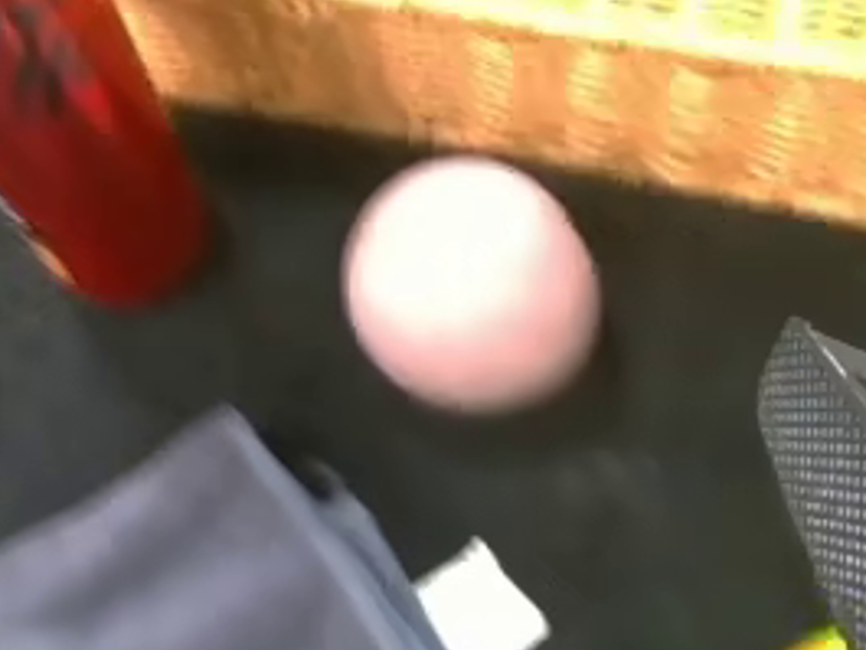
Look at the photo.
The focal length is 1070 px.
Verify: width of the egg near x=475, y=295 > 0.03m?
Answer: Yes
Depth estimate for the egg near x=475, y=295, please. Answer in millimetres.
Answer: Approximately 268mm.
